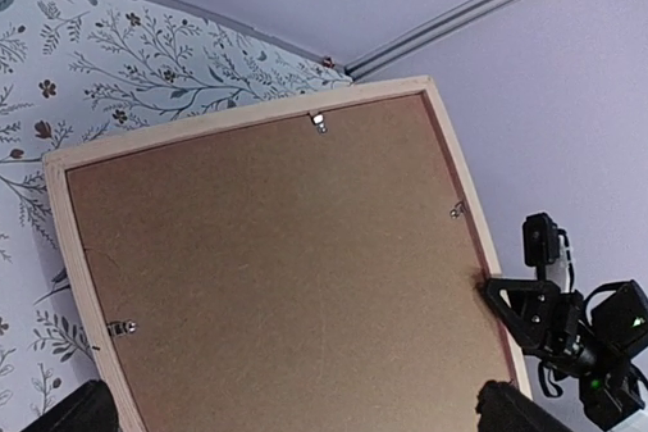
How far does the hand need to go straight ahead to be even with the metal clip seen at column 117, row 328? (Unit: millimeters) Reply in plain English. Along the tool axis, the metal clip seen at column 117, row 328 sits beyond the tool tip by 129 millimeters.
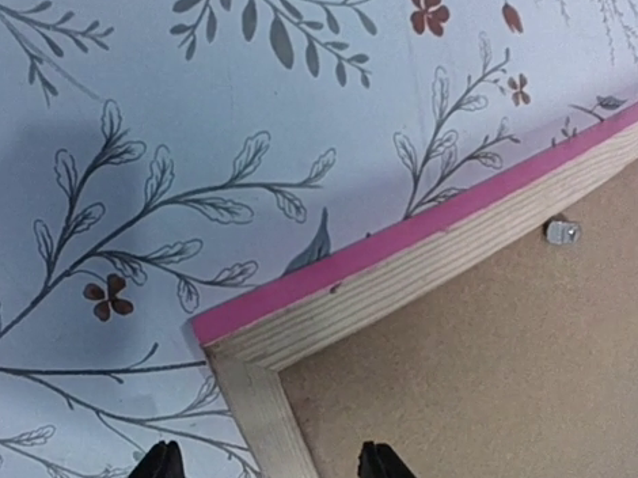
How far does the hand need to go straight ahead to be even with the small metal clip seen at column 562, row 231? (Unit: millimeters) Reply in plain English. Along the tool axis, the small metal clip seen at column 562, row 231 sits beyond the tool tip by 62 millimeters.
